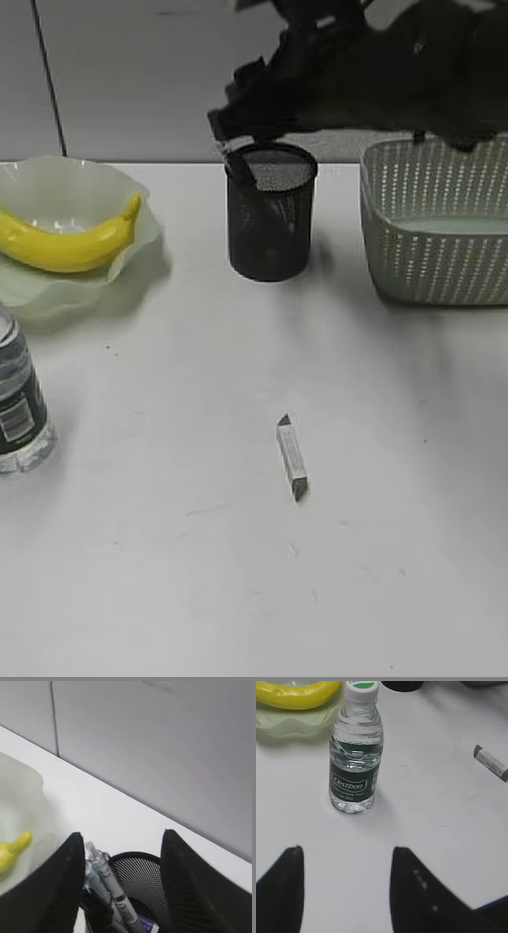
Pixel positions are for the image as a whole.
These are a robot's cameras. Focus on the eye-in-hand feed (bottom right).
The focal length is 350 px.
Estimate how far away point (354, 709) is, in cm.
33.2
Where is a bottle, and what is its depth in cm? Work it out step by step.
Location: (355, 749)
Opposite edges: (329, 743), (383, 743)
Size in pixels = 383 - 329 = 54 px
Actual size ≈ 5.6 cm
Depth = focal length × actual size / size in pixels = 350 × 5.6 / 54 = 36.3 cm
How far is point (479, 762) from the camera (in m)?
0.499
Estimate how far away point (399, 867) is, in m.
0.102
